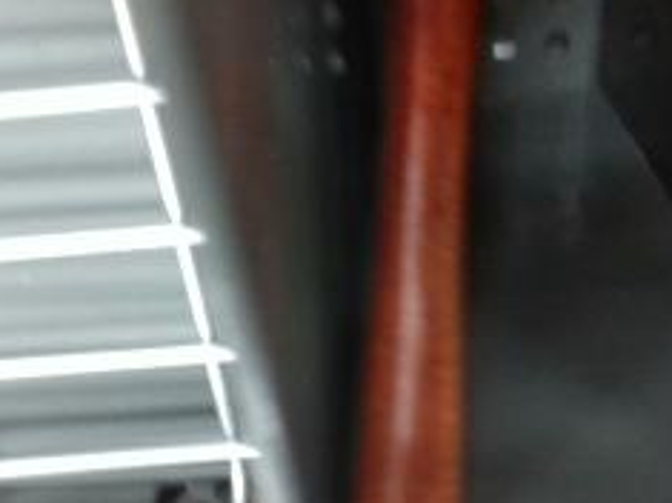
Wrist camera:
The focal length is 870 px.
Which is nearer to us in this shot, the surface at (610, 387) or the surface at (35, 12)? The surface at (610, 387)
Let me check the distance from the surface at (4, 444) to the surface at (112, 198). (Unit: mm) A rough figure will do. 86 mm
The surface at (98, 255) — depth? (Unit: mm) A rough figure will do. 197 mm
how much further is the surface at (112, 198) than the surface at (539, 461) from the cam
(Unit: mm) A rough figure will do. 102 mm
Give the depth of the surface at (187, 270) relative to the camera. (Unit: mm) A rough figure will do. 185 mm
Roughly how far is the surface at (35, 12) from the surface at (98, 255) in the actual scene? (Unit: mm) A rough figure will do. 56 mm
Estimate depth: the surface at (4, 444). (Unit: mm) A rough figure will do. 231 mm
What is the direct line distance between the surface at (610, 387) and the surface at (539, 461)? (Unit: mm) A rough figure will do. 13 mm
